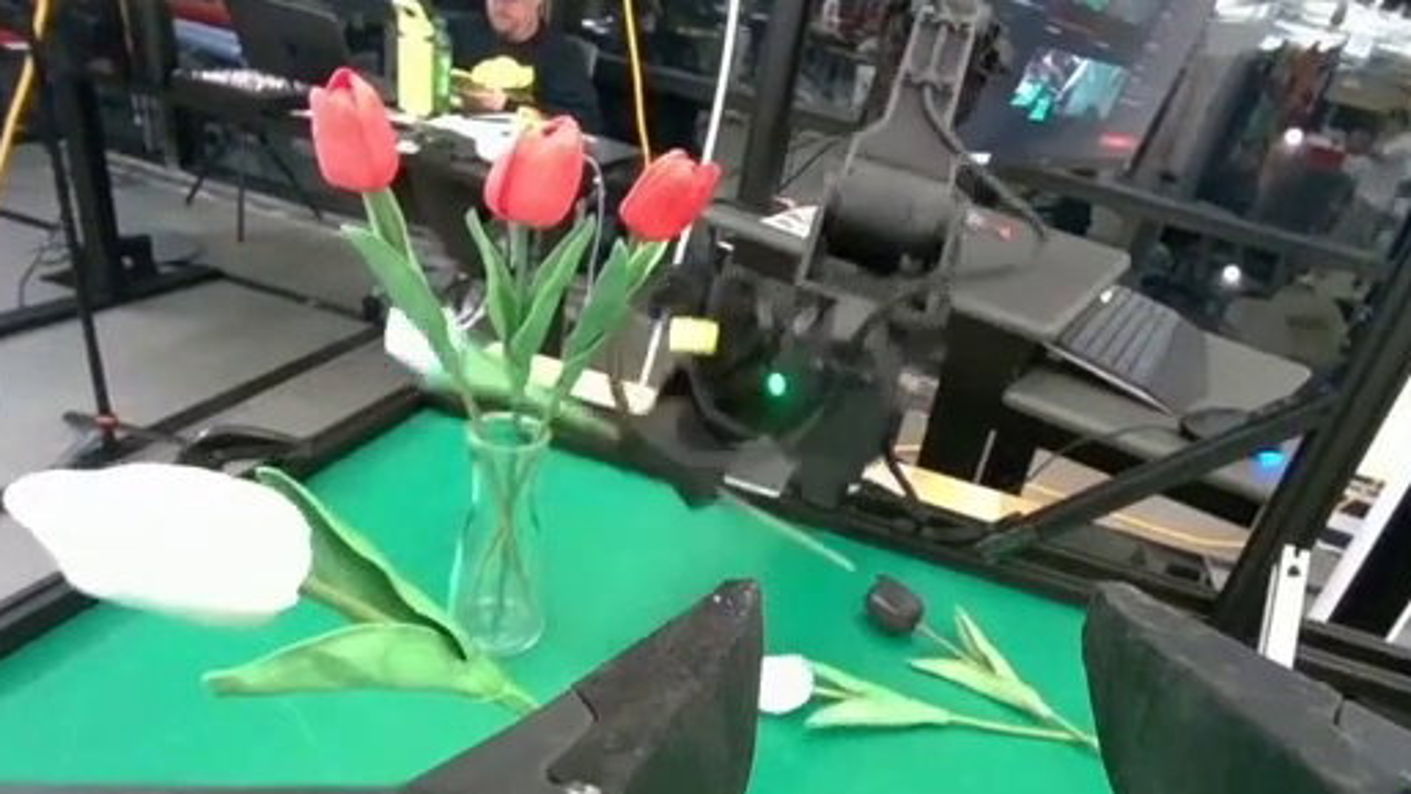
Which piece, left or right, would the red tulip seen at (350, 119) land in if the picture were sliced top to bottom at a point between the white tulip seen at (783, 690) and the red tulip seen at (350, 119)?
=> left
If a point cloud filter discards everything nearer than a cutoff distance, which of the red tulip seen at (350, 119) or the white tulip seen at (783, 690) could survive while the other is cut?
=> the white tulip
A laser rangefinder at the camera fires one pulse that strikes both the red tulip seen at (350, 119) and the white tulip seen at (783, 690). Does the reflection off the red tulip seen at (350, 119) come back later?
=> no
